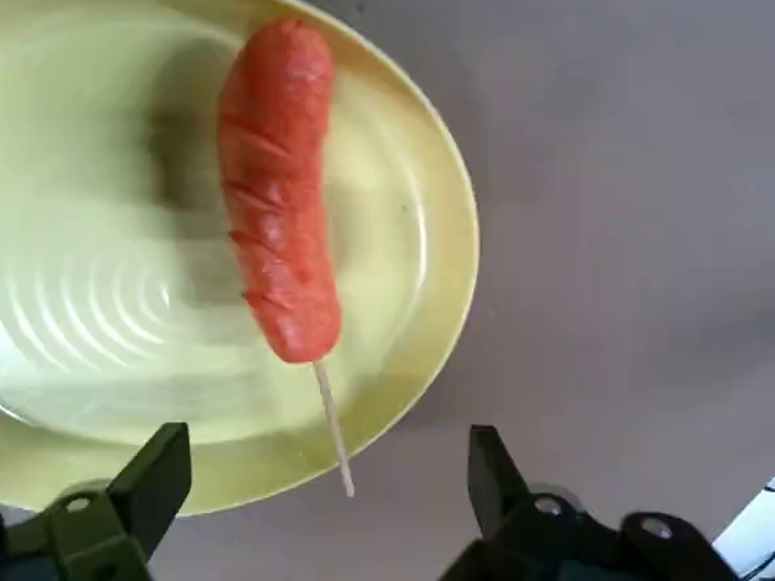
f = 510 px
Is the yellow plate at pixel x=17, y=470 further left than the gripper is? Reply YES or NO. YES
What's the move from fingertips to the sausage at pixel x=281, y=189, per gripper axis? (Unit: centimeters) Head 1 cm left, 7 cm up and 2 cm back.
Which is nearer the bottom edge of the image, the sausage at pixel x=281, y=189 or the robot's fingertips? The robot's fingertips are closer to the bottom edge than the sausage at pixel x=281, y=189.
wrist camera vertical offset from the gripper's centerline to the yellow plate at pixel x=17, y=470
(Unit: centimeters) Go 2 cm down.
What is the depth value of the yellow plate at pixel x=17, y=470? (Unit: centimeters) Maybe 17 cm.
